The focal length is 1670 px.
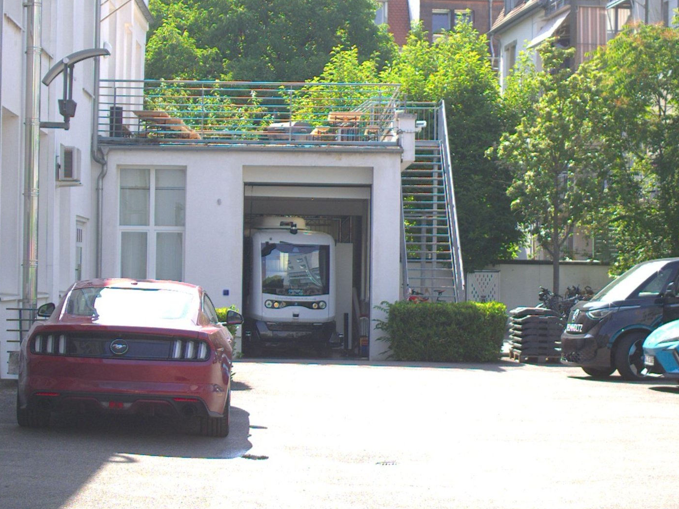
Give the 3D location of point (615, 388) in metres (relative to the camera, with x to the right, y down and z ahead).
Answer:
(3.82, 1.84, 23.18)

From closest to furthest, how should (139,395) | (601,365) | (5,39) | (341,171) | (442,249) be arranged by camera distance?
(139,395), (5,39), (601,365), (341,171), (442,249)

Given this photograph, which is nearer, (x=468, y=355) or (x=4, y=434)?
(x=4, y=434)

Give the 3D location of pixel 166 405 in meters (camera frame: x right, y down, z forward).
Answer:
(-1.47, 1.27, 14.17)

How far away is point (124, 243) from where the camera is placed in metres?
31.2

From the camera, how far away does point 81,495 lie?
1078 centimetres

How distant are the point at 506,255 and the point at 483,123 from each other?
340 centimetres

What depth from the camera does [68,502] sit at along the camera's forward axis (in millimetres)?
10435

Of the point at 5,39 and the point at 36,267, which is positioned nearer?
the point at 5,39

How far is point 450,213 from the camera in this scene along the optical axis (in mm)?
40067

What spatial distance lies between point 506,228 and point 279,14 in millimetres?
21270

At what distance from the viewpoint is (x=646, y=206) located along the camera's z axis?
37.4m

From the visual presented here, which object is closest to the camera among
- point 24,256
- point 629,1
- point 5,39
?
point 5,39

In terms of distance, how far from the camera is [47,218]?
22.5m

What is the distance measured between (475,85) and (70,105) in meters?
19.0

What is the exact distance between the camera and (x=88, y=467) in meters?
12.4

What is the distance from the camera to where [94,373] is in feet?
46.4

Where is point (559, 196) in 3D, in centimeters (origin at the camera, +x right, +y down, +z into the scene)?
(496, -131, 3783)

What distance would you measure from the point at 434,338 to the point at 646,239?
11856 mm

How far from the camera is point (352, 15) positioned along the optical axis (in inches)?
2449

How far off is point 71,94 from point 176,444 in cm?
1201

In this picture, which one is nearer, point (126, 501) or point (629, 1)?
point (126, 501)

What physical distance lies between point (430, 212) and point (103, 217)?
948 cm
